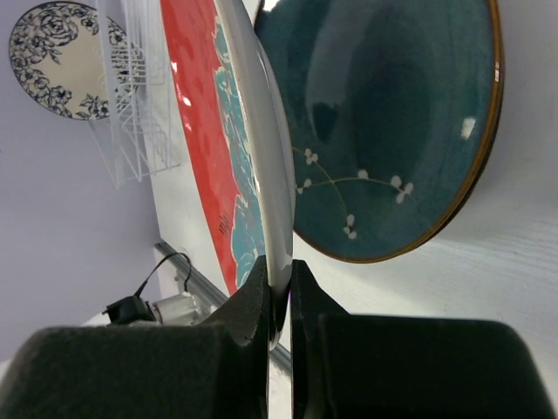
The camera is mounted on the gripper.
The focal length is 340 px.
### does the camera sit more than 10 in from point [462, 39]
no

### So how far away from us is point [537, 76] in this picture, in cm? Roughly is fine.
16 cm

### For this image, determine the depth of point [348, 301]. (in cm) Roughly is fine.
32 cm

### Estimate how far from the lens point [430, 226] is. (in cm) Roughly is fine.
17 cm

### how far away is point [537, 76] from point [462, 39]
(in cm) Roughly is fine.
4 cm

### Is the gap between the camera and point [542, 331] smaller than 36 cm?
yes

